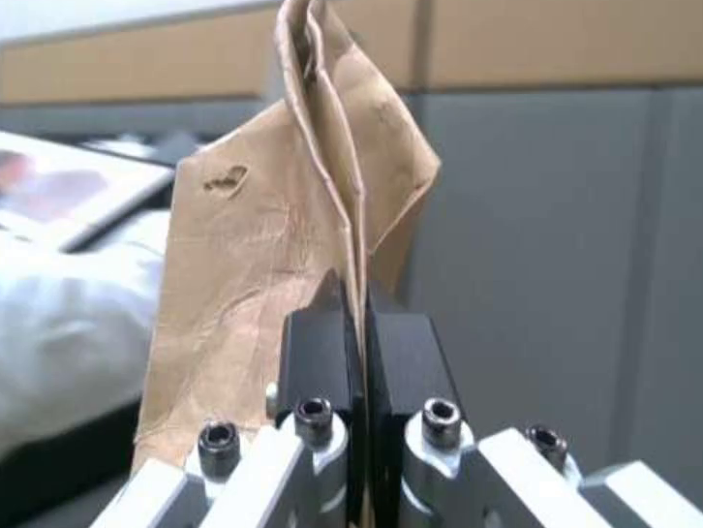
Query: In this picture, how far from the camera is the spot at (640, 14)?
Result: 89.0 centimeters, roughly.
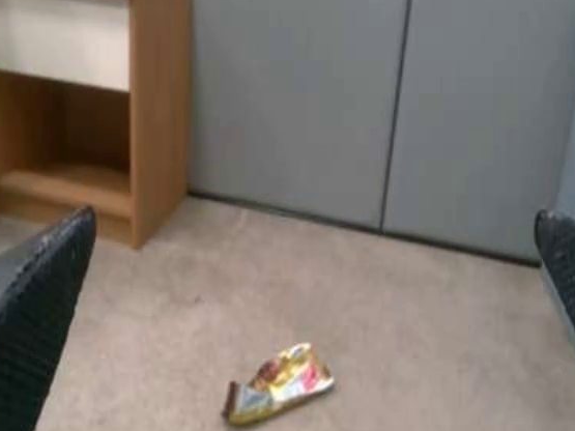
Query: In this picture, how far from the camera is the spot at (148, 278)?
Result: 100.0 centimeters, roughly.
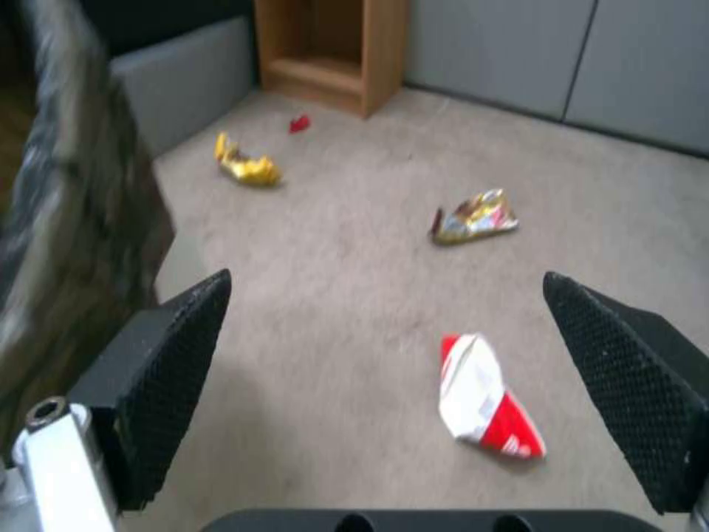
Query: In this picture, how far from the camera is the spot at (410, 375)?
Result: 46.5 centimeters, roughly.
